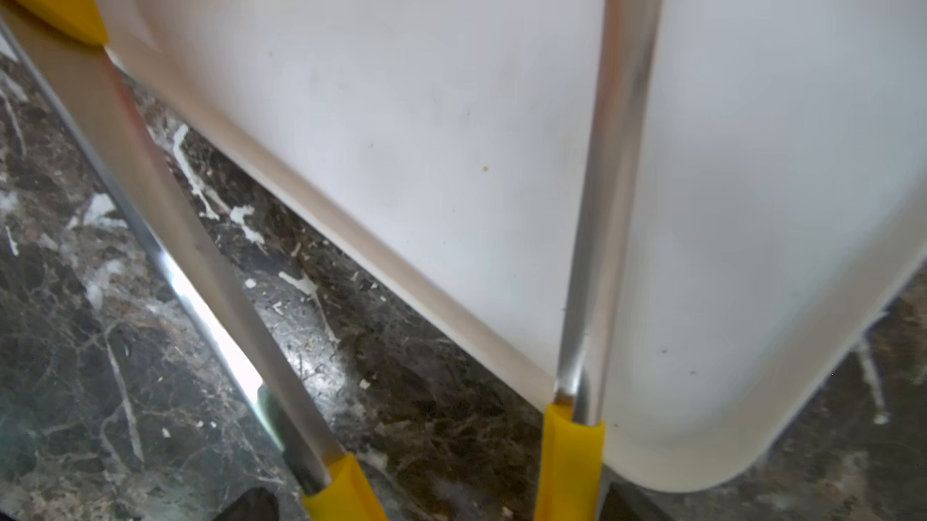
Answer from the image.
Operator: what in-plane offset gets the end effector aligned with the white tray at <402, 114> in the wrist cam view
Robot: Translate 1cm to the left and 9cm up.
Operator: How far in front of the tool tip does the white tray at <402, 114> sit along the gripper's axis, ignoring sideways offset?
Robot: Approximately 7cm.
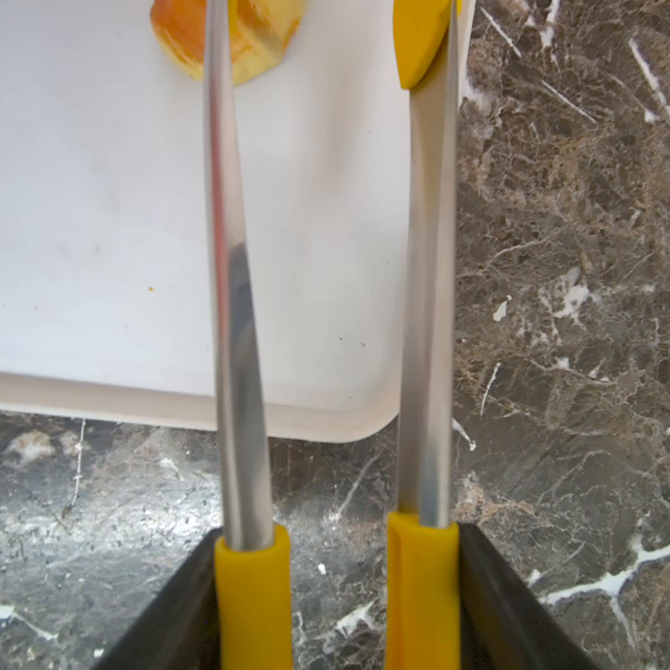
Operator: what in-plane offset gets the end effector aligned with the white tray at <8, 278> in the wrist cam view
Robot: Translate 13cm to the left and 4cm up.
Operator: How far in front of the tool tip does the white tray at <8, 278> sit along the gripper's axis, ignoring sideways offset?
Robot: Approximately 7cm.
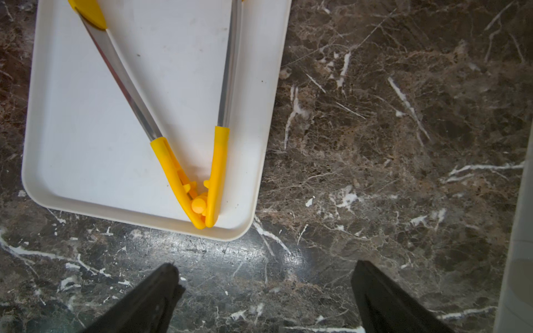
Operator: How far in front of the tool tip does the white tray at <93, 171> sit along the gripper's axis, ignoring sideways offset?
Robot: Approximately 13cm.
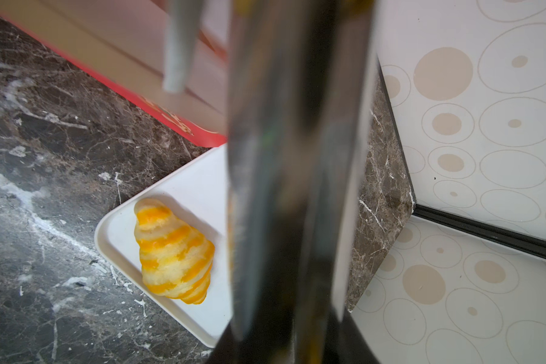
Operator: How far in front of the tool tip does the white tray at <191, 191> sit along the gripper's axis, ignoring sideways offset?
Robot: Approximately 18cm.
